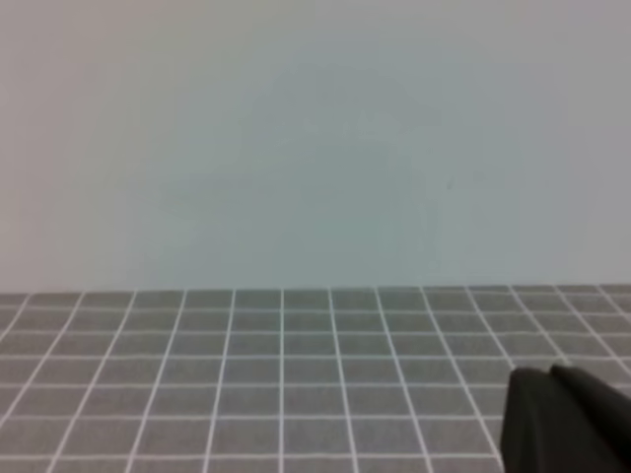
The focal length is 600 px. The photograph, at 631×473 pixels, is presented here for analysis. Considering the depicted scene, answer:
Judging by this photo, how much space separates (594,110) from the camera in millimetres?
546

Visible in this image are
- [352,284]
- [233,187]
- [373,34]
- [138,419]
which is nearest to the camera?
[138,419]

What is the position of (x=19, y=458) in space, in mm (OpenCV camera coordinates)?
(-181, 130, 382)

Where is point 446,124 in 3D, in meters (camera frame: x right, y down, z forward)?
(0.126, -0.116, 0.540)

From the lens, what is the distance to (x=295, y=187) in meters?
0.556

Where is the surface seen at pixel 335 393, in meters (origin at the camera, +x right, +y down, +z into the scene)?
(0.023, 0.106, 0.452)

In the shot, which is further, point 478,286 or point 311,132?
point 478,286

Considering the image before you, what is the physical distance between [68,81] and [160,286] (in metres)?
0.204

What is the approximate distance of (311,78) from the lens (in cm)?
51.2

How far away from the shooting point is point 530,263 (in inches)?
24.12

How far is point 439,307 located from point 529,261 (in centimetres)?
11.4

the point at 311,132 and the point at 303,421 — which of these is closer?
the point at 303,421

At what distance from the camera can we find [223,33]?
492 millimetres

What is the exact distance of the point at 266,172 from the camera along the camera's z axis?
547 millimetres

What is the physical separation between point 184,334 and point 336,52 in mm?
272

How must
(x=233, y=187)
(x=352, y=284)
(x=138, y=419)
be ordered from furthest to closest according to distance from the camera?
(x=352, y=284) > (x=233, y=187) > (x=138, y=419)

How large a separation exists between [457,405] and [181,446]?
0.200 metres

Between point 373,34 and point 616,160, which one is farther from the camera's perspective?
point 616,160

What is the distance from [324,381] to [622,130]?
0.361 meters

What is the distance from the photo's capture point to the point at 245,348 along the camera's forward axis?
50.4 centimetres

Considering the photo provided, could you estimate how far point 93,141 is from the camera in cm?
52.3

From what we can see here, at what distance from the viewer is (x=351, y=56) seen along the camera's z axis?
1.663ft

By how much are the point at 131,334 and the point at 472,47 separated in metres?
0.381
